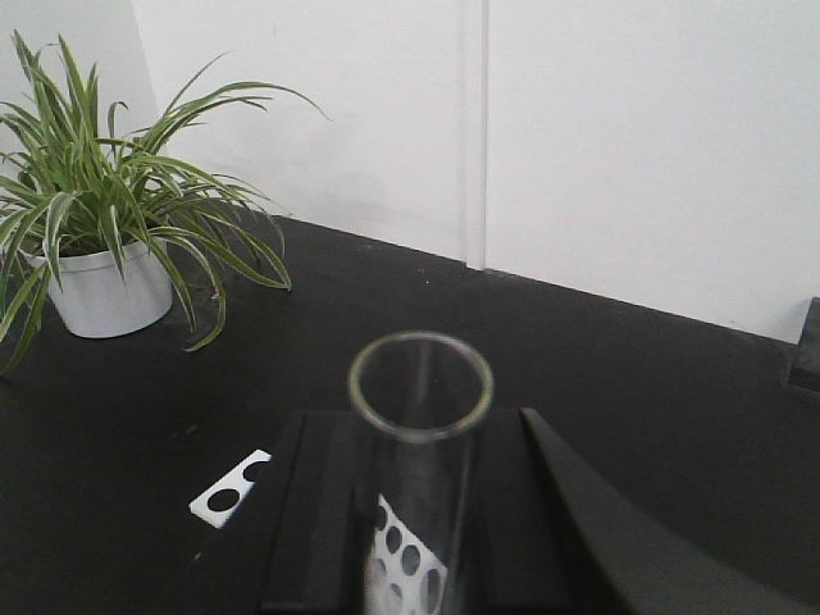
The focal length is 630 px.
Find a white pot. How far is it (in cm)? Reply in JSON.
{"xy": [101, 288], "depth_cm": 79.6}
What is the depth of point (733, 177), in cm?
72.1
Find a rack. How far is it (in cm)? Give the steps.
Location: (232, 487)
Opposite edges: (201, 519), (266, 454)
Size in the image = √((266 − 201)² + (519 − 454)²) = 92 px
Physical size ≈ 6.8 cm
Depth = focal length × physical size / size in the image = 630 × 6.8 / 92 = 46.6 cm
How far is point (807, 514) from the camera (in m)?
0.545
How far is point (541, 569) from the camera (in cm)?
7.9
